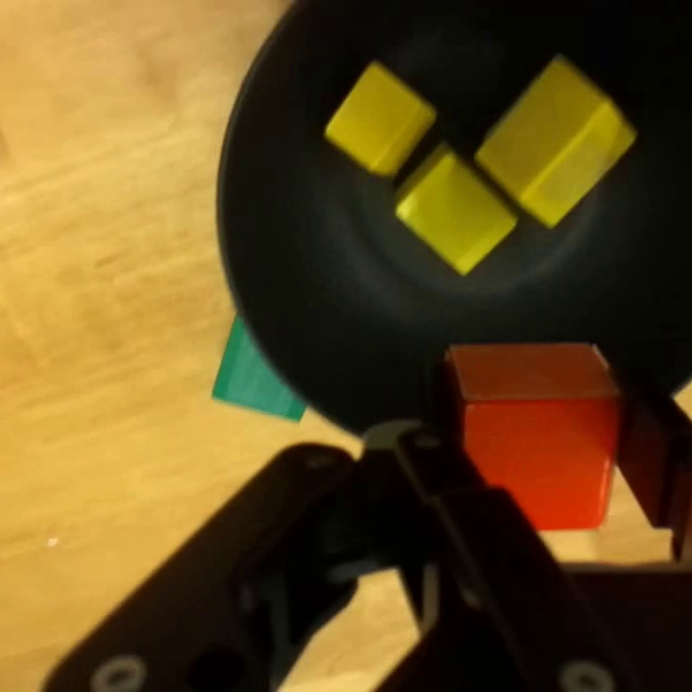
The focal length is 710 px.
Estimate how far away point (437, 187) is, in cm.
24.7
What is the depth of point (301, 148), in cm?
24.2
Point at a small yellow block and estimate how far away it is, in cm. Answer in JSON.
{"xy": [380, 119], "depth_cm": 22.9}
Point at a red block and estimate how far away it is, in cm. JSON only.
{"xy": [543, 465], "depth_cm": 15.3}
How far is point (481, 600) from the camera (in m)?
0.08
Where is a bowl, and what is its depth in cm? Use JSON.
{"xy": [336, 298], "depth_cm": 26.8}
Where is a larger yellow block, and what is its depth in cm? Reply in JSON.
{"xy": [553, 144], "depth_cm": 22.7}
